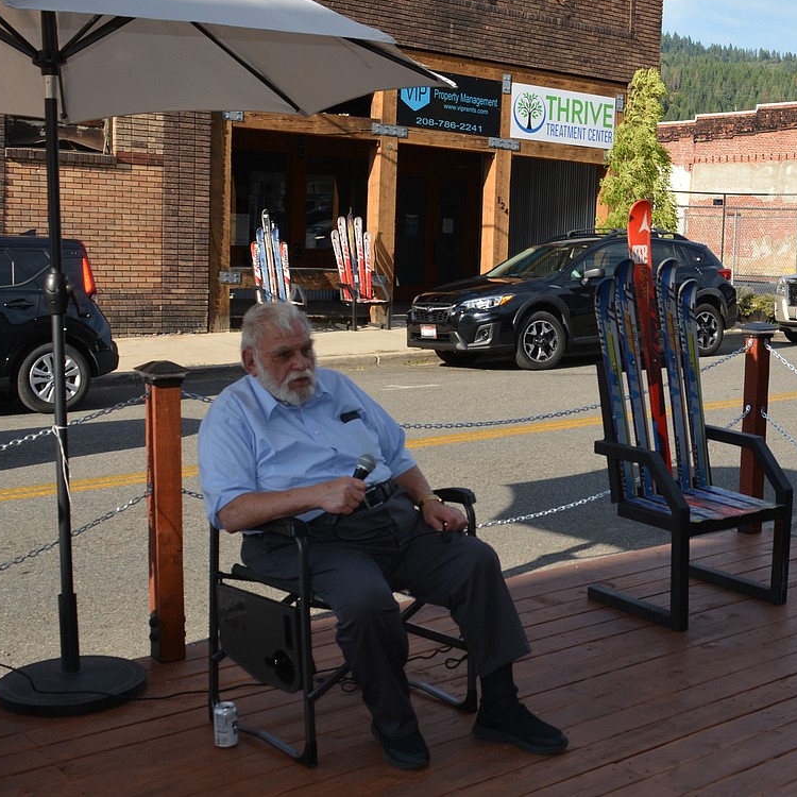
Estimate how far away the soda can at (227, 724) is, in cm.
406.2
